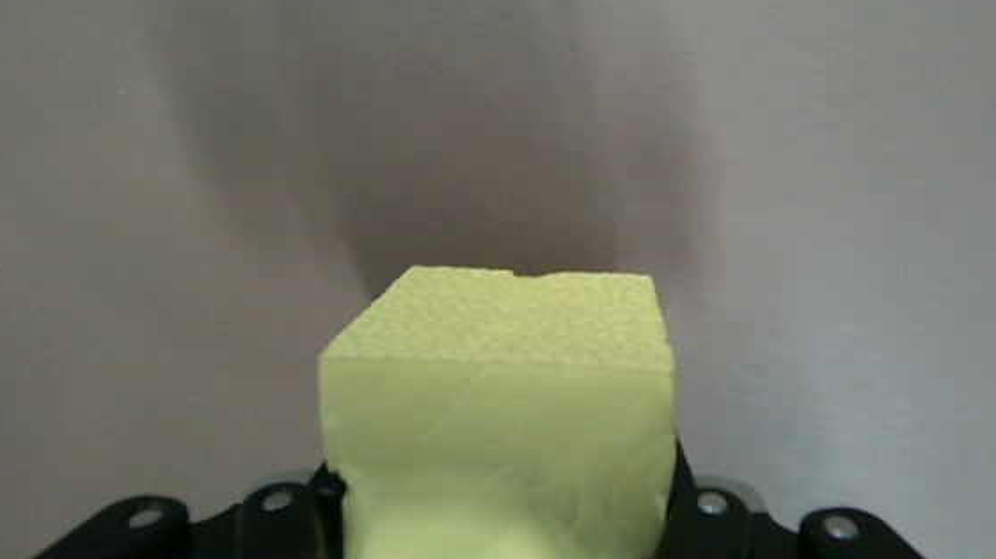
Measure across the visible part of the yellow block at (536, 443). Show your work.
True size ~ 5.8 cm
Edges: (325, 443), (673, 443)
Size in pixels = 673 - 325 = 348 px
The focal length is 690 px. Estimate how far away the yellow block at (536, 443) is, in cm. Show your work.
Depth = focal length * true size / size in pixels = 690 * 5.8 / 348 = 11.5 cm
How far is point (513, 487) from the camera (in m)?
0.11
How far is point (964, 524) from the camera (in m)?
0.19
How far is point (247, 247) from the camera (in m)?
0.20
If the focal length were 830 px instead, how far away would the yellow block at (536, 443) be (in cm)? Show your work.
Depth = focal length * true size / size in pixels = 830 * 5.8 / 348 = 13.8 cm
